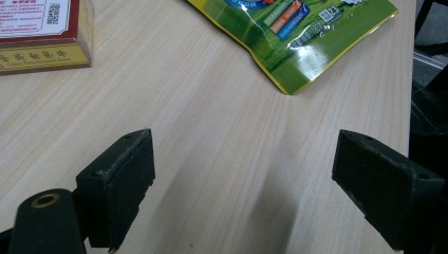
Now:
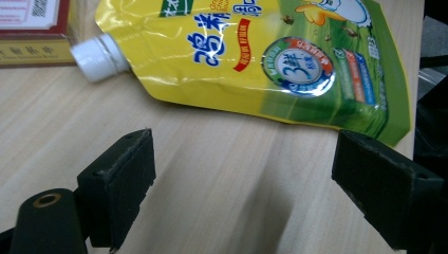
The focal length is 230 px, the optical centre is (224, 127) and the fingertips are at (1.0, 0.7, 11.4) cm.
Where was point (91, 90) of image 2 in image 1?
[97, 88]
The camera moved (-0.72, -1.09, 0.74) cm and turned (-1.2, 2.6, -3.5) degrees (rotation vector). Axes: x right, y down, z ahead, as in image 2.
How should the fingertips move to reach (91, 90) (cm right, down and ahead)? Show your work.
Match in image 1: (97, 88)
Lens distortion: small
Corrected for the turn = (97, 88) rotated by (1.2, -2.6, 3.5) degrees = (85, 74)
Shift in y = 74 − 90 = -16 px
Pixels from centre = 74 − 127 = -53 px
Depth = (focal length × move down − pixels from centre × move ahead) ÷ shift = (230 × (-1.09) − (-53) × 0.74) ÷ (-16) = (-250.7 − (-39.22)) ÷ (-16) = -211.48 ÷ (-16) = 13.2 cm
Right of the camera = (x − centre x) × depth ÷ focal length = (91 − 224) × 13.2 ÷ 230 = -7.6 cm
Down from the camera = (y − centre y) × depth ÷ focal length = (90 − 127) × 13.2 ÷ 230 = -2.1 cm
Offset = (right, down, depth) − fingertips = (-7.6, -2.1, 13.2) − (1.0, 0.7, 11.4) = (-8.6, -2.8, 1.8) cm
Between the fingers? no
